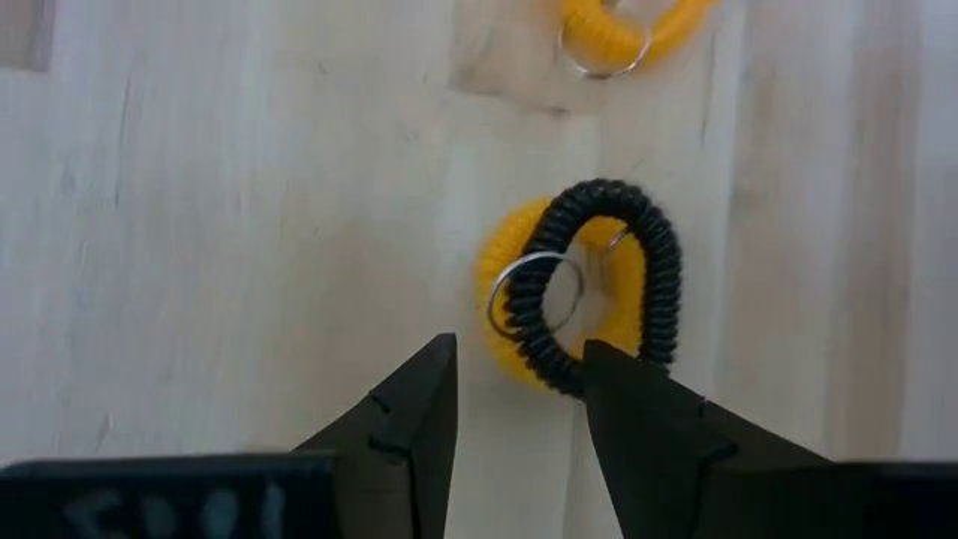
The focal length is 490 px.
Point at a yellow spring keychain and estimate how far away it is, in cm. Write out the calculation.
Pixel: (620, 44)
Opposite edges: (559, 39), (687, 39)
Size in pixels = 687 − 559 = 128 px
Real size ≈ 3.6 cm
Depth = focal length × real size / size in pixels = 490 × 3.6 / 128 = 13.8 cm
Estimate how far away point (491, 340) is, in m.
0.127
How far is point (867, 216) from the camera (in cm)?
16.1
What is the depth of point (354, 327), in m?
0.120
